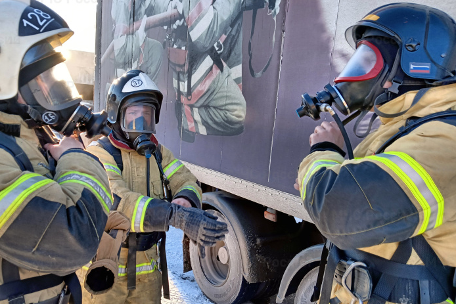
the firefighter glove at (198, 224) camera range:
1.43 meters
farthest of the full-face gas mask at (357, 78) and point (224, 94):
point (224, 94)
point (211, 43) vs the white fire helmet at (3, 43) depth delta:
1.07 meters
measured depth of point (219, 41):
2.00 meters
